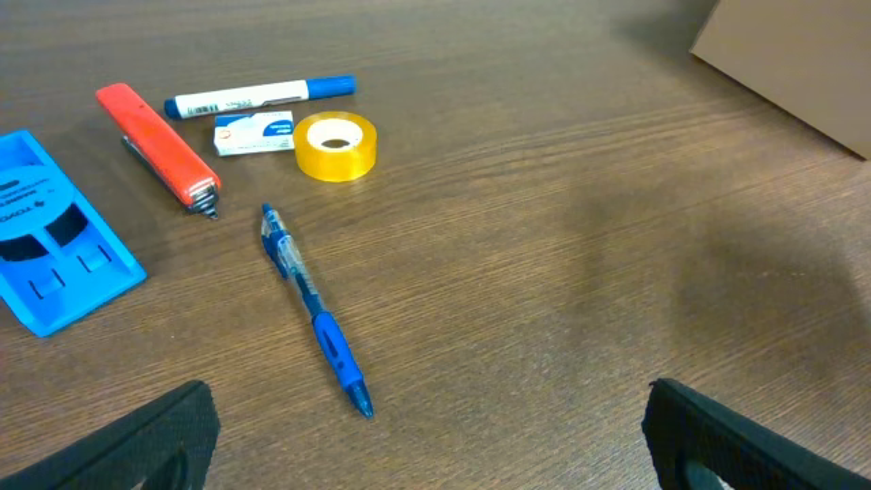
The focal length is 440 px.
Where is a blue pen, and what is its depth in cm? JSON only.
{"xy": [279, 245], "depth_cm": 25.0}
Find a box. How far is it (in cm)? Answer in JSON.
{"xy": [787, 45], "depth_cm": 39.5}
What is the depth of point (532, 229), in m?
0.290
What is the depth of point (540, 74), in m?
0.412
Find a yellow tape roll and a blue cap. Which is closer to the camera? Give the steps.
Yellow tape roll: at (334, 135), depth: about 30.7 cm
Blue cap: at (334, 86), depth: about 34.8 cm
Comparison: 30.7 < 34.8
Closer: yellow tape roll
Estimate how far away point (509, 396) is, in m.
0.220
